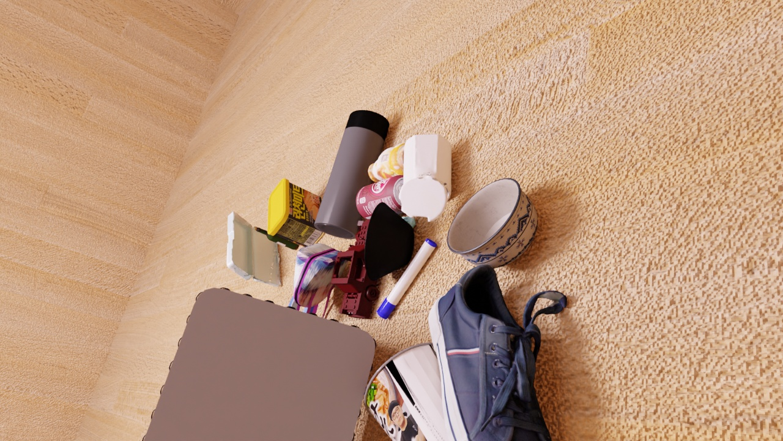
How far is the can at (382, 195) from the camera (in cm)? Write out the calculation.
Opposite edges: (355, 200), (400, 200)
Physical size ~ 7.6 cm
Size in pixels = 400 - 355 = 45 px
Focal length ~ 560 px
Depth = focal length * physical size / size in pixels = 560 * 7.6 / 45 = 94.6 cm
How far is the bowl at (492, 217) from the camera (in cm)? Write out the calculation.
Opposite edges: (451, 251), (518, 183)
Physical size ~ 11.8 cm
Size in pixels = sqrt((518 - 451)**2 + (251 - 183)**2) = 95 px
Depth = focal length * physical size / size in pixels = 560 * 11.8 / 95 = 69.6 cm
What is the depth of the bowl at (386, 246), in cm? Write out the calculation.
Opposite edges: (383, 202), (372, 280)
Physical size ~ 12.1 cm
Size in pixels = sqrt((383 - 372)**2 + (280 - 202)**2) = 79 px
Depth = focal length * physical size / size in pixels = 560 * 12.1 / 79 = 85.8 cm
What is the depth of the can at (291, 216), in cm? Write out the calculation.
Opposite edges: (287, 179), (287, 241)
Physical size ~ 13.3 cm
Size in pixels = 241 - 179 = 62 px
Depth = focal length * physical size / size in pixels = 560 * 13.3 / 62 = 120.1 cm
